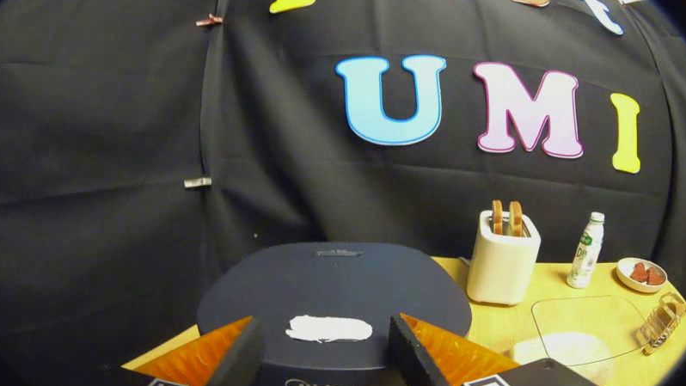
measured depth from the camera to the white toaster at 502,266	466 mm.
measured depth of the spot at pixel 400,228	849 mm.
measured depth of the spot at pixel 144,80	647 mm.
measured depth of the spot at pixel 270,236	968 mm.
